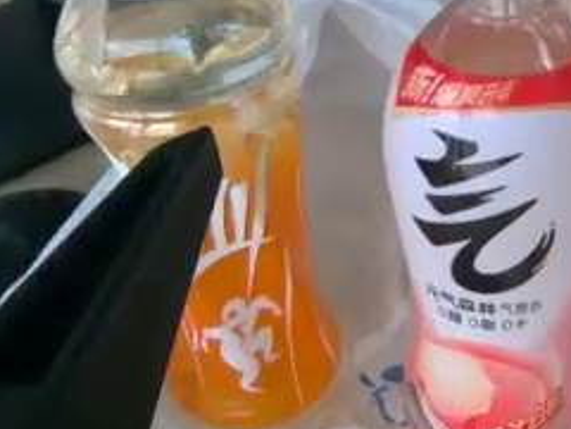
Which of the pink-and-white bottle at (496, 206) and the orange drink bottle at (265, 287) is at the greater distance from the camera?

the orange drink bottle

Which of these is closer to the viewer: the surface at (117, 232) or the surface at (348, 110)?

the surface at (117, 232)

Checking: how far is the surface at (162, 1) from my camera right now, in m?

about 0.207 m

Now determine: the surface at (450, 306) or the surface at (374, 361), which is farther from the camera?

the surface at (374, 361)

